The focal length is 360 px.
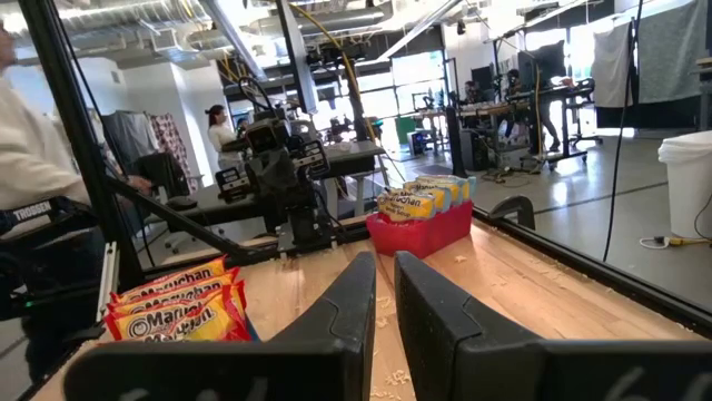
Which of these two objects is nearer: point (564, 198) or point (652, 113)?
point (564, 198)

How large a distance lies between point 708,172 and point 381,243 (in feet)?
7.649

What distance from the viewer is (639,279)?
1.388 feet

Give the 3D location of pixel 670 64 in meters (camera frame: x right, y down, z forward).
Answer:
(4.192, -1.816, 4.728)

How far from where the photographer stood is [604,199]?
3.115 meters

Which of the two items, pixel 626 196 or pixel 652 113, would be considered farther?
pixel 652 113

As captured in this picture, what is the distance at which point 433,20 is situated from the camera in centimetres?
506.4

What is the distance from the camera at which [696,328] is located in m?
0.347

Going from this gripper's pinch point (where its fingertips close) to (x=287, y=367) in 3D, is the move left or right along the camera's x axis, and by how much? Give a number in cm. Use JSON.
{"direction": "left", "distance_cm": 1.7}

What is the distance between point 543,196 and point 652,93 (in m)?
3.078

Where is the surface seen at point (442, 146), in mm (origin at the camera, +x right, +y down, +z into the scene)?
(1364, -843, 5514)

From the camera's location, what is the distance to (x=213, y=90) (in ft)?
16.447

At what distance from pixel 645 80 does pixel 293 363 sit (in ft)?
22.036

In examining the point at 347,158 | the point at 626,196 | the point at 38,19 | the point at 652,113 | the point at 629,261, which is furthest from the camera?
the point at 652,113

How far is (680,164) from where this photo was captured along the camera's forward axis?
208.7 cm

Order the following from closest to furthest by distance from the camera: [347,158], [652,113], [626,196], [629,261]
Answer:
1. [347,158]
2. [629,261]
3. [626,196]
4. [652,113]

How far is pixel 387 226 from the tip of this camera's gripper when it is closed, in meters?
0.531

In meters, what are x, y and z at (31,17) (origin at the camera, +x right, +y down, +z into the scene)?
(-0.531, -0.305, 0.595)

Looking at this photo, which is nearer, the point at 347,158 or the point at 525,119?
the point at 347,158

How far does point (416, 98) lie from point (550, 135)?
1.890 meters

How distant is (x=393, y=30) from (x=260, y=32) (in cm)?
188.2

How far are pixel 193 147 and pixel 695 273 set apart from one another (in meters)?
5.104

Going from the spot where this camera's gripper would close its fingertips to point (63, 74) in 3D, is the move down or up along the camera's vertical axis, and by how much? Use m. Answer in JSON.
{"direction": "up", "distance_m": 0.240}

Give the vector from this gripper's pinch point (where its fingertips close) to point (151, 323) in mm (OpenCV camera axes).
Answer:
(-206, 100, 240)

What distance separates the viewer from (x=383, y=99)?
537.4 cm

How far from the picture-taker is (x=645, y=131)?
202.70 inches

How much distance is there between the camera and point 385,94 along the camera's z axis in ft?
17.599
